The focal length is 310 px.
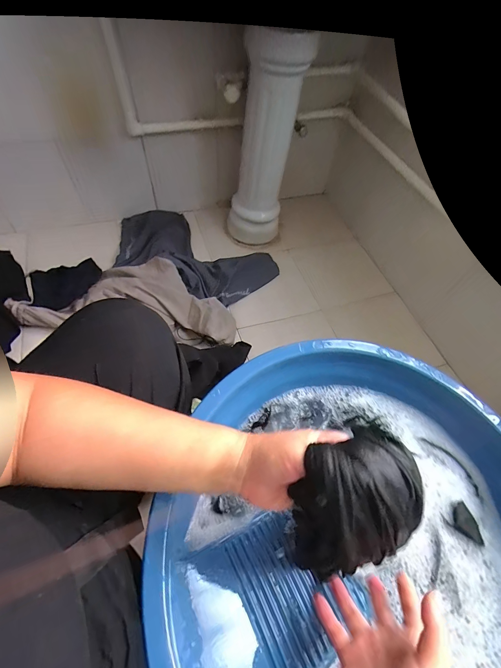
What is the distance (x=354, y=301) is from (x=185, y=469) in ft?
3.17

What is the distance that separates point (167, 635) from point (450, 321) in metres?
0.95

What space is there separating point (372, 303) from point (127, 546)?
1004mm

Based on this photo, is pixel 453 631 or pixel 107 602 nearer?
pixel 107 602

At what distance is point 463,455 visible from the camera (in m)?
0.45

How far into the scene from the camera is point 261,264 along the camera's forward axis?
3.598ft

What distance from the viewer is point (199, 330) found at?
2.806 ft

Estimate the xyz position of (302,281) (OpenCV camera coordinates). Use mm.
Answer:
(188, -192, 1110)

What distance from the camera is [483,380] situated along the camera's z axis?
83.4cm

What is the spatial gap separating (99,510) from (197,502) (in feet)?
0.38

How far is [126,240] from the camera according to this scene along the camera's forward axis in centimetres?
111.4

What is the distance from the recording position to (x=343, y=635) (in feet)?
0.96

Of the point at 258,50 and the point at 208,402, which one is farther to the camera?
the point at 258,50

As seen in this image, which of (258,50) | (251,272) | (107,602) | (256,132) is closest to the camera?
(107,602)

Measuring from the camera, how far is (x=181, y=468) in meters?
0.26

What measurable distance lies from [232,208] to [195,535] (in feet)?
3.30

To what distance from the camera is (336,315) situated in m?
1.07

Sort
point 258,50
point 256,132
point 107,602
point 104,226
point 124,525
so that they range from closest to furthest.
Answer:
point 107,602 < point 124,525 < point 258,50 < point 256,132 < point 104,226

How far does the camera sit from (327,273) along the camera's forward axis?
1.14 metres

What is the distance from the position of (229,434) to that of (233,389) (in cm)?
13.4

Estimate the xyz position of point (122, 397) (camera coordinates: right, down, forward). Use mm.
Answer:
(-122, 60, 289)

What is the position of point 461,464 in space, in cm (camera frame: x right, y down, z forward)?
(31.1, 19.2, 44.9)

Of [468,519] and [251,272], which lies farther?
[251,272]
